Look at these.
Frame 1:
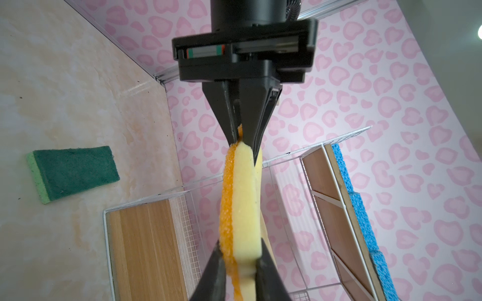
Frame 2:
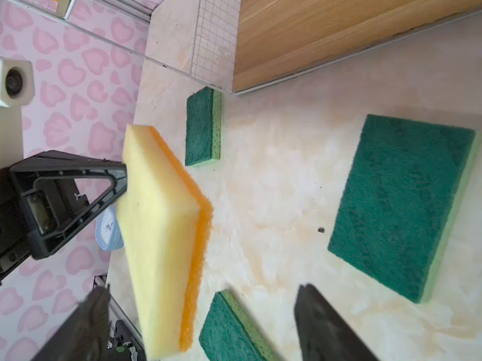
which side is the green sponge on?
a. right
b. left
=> a
